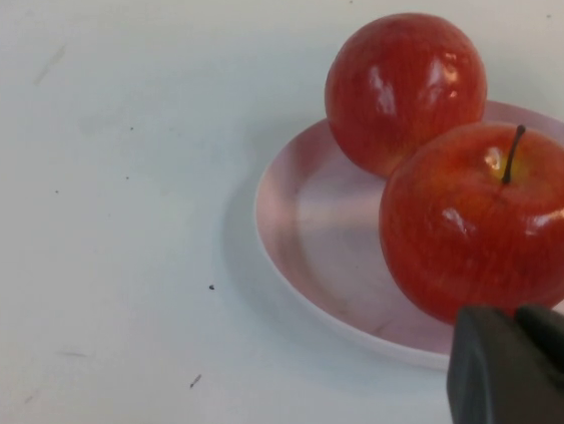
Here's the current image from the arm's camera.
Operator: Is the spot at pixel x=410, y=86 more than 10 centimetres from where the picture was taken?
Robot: Yes.
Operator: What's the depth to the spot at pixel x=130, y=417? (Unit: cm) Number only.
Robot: 24.0
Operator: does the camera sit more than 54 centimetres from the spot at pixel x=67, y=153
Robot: No.
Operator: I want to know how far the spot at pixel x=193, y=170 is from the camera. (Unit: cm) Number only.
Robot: 35.9
